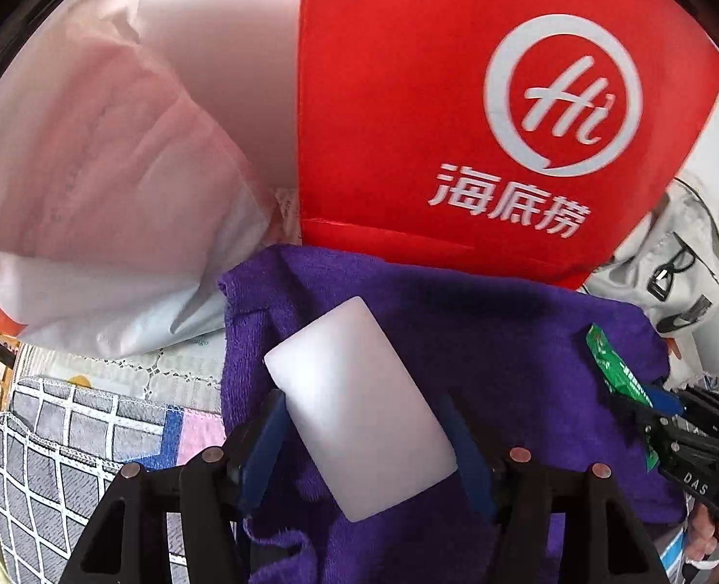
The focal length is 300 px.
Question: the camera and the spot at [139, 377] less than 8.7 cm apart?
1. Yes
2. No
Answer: 2

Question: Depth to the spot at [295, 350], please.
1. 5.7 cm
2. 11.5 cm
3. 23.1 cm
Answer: 2

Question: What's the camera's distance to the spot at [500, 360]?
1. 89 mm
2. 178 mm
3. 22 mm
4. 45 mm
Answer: 2

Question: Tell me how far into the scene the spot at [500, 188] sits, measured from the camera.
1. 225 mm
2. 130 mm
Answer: 2

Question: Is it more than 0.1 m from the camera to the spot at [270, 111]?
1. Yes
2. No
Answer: 1

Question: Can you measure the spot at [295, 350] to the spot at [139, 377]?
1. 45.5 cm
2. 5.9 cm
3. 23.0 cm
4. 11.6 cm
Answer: 4

